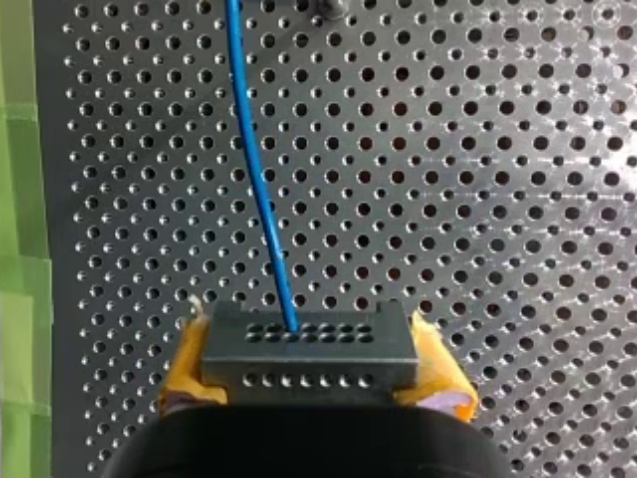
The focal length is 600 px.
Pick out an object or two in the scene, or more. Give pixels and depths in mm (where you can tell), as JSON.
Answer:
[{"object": "dark connector", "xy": [309, 339]}, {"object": "blue cable", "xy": [257, 180]}, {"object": "perforated tabletop", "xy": [522, 200], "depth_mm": 360}]

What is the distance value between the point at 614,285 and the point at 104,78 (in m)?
0.34

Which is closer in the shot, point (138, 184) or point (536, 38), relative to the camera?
point (536, 38)

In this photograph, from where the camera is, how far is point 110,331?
40.9 centimetres

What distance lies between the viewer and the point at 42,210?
0.40 meters

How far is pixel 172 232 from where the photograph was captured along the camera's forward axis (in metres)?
0.39

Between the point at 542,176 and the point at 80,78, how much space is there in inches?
11.57

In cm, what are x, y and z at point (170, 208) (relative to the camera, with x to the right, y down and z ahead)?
(-9.7, -2.0, 39.0)

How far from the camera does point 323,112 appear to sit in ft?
1.21

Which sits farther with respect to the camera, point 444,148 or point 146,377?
point 146,377

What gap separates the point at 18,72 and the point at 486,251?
1.051ft

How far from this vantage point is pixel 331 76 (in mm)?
371

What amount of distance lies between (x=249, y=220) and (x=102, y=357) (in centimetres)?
14.5

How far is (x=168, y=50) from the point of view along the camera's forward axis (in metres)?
0.38

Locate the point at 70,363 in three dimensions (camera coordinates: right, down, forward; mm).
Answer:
(-175, 88, 416)

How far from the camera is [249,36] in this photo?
1.204 feet

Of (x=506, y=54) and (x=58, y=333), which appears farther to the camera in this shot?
(x=58, y=333)

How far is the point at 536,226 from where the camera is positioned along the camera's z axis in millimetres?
361
